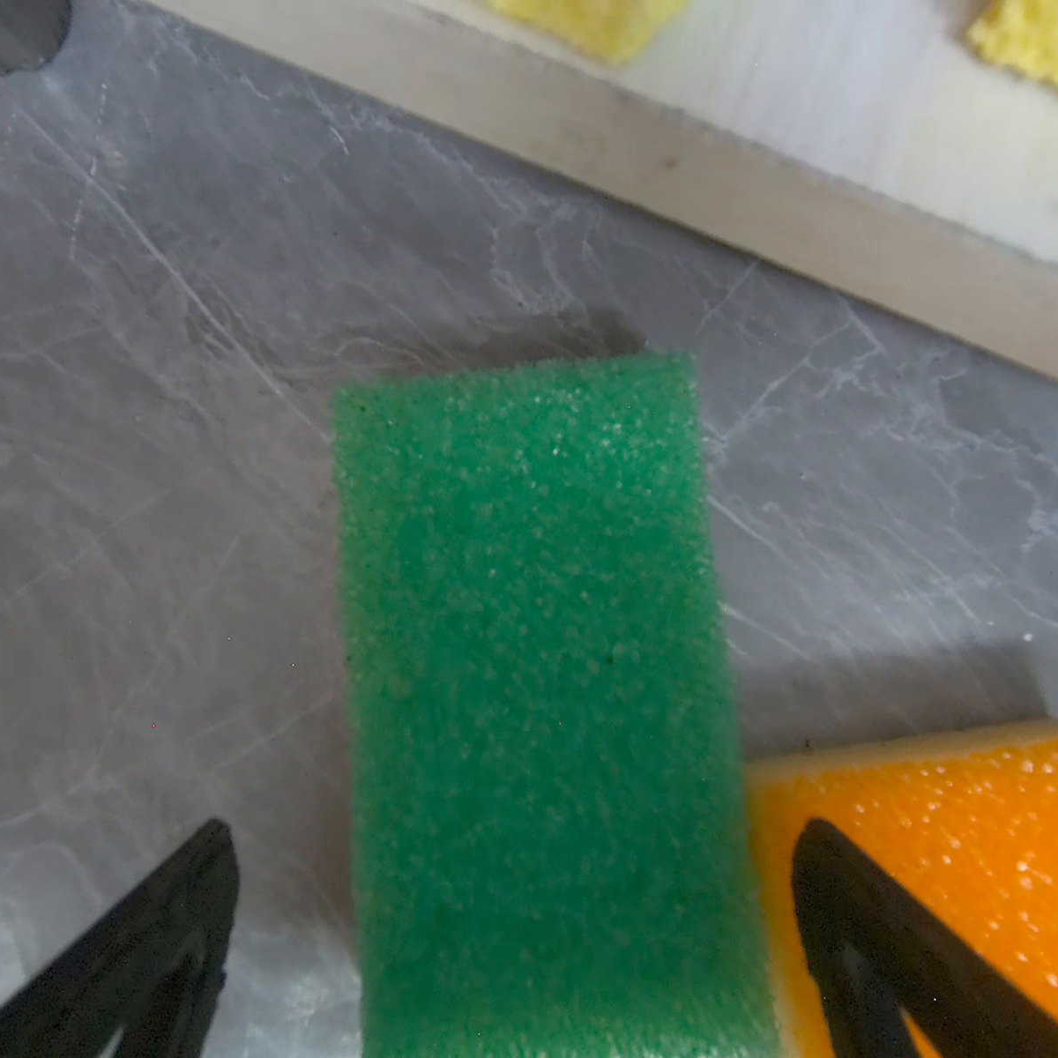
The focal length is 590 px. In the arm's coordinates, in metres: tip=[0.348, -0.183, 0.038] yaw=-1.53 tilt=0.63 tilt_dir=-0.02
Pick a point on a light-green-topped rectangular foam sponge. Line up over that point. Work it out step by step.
Light-green-topped rectangular foam sponge: pixel (559, 927)
Where the gripper would land: (511, 849)
Gap right in the image ≈ 0.008 m
Gap up in the image ≈ -0.011 m
Image right, in the arm's axes = (cos(yaw), sin(yaw)) = (cos(-1.53), sin(-1.53)) = (0.041, -0.999)
Image up, in the arm's axes = (-sin(yaw), cos(yaw)) = (0.999, 0.041)
Move = gap right × image right + gap up × image up = 0.008 × (0.041, -0.999) + (-0.011) × (0.999, 0.041) = (-0.011, -0.008) m
Target = tip + move = (0.348, -0.183) + (-0.011, -0.008) = (0.337, -0.191) m
Distance to move = √((-0.011)² + (-0.008)²) = 0.014 m
Lined up to begin with (within 0.02 m)? 0.014 < 0.02, so yes
